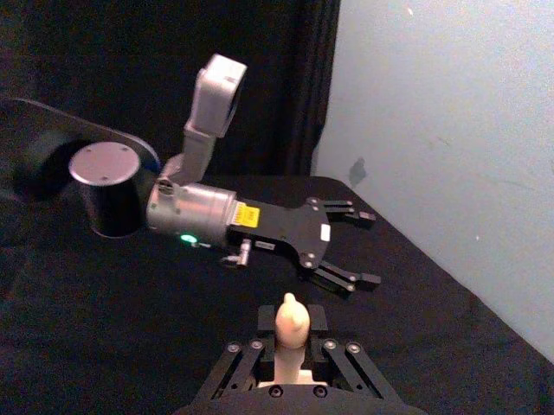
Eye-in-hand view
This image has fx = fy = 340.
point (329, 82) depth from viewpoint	87.6 centimeters
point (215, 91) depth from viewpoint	21.3 centimeters
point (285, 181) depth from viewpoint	78.3 centimeters
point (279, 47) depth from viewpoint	85.0 centimeters
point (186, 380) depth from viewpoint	31.8 centimeters
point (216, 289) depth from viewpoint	44.3 centimeters
